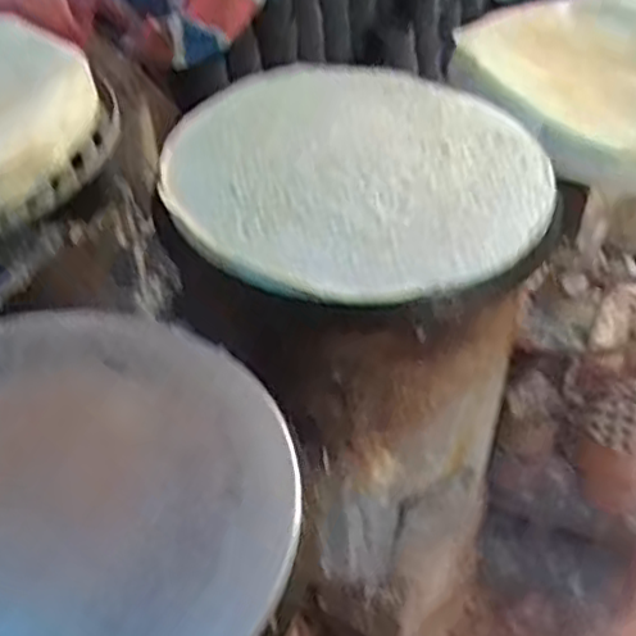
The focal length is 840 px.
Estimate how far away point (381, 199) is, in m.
0.764
